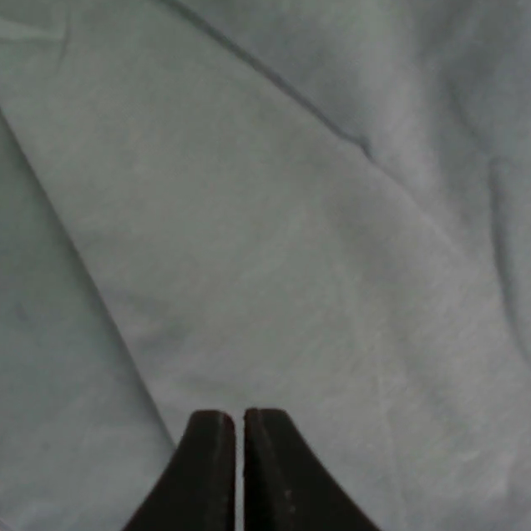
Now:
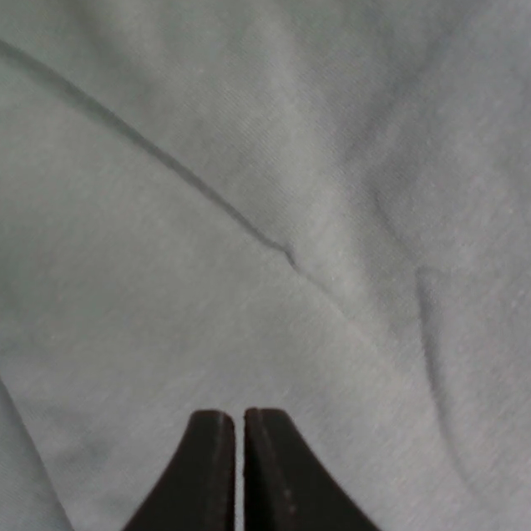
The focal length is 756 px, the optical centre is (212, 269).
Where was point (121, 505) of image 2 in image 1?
[199, 385]
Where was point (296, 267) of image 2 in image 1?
[371, 160]
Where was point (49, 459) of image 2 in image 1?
[132, 343]
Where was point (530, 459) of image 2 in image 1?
out of view
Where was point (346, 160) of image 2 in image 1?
[423, 55]
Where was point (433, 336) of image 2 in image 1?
[503, 224]
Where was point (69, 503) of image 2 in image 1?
[151, 383]
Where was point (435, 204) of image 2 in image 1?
[509, 96]
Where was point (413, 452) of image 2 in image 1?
[480, 335]
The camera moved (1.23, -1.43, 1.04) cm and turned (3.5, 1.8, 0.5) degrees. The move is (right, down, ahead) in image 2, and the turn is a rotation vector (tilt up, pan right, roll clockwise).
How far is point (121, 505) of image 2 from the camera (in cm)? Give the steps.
In image 1: (199, 385)
Lens distortion: small
Without the rotation = (199, 385) rotated by (-3.5, -1.8, -0.5) degrees = (176, 433)
Shift in y = 433 - 505 = -72 px
Pixels from centre = 433 - 269 = 164 px
Depth = (focal length * move down - pixels from centre * move ahead) / shift = (756 * (-1.43) - 164 * 1.04) / (-72) = (-1081.08 - 170.56) / (-72) = -1251.64 / (-72) = 17.4 cm
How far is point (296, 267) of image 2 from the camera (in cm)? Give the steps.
In image 1: (371, 160)
Lens distortion: small
Without the rotation = (371, 160) rotated by (-3.5, -1.8, -0.5) degrees = (345, 206)
Shift in y = 206 - 267 = -61 px
Pixels from centre = 206 - 269 = -63 px
Depth = (focal length * move down - pixels from centre * move ahead) / shift = (756 * (-1.43) - (-63) * 1.04) / (-61) = (-1081.08 - (-65.52)) / (-61) = -1015.56 / (-61) = 16.6 cm
